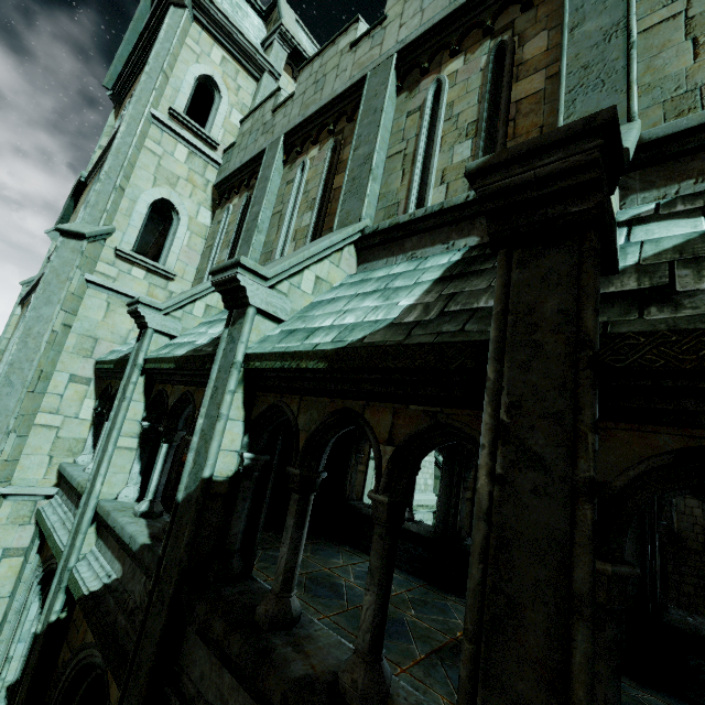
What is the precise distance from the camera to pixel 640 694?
4730mm

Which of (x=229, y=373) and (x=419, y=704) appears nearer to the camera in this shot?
(x=419, y=704)

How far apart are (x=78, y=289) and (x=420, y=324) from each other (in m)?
8.74

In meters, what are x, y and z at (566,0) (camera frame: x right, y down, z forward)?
(2.43, -3.99, 4.00)

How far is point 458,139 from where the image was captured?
15.9 ft

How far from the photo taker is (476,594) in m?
1.64

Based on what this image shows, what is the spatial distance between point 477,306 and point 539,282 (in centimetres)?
61

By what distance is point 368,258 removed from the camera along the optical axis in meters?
5.27

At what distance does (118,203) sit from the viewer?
28.8 feet

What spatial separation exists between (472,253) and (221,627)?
13.3 ft

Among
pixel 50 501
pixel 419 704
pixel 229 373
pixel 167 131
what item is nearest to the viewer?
pixel 419 704

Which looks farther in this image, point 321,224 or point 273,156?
point 273,156

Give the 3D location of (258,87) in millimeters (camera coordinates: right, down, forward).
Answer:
(-3139, -8831, 11750)

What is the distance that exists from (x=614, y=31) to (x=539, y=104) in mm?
804

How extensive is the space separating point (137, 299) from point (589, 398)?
653cm

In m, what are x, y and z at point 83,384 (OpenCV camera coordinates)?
(-6.25, 0.75, 8.18)

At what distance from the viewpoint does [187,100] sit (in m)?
10.2

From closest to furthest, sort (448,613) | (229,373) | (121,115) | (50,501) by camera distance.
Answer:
(229,373)
(448,613)
(50,501)
(121,115)

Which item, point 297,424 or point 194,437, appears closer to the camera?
point 297,424

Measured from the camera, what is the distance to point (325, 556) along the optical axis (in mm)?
7785

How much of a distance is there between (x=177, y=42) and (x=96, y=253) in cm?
663

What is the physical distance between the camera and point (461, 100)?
5.03 meters

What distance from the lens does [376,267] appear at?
5.10 metres
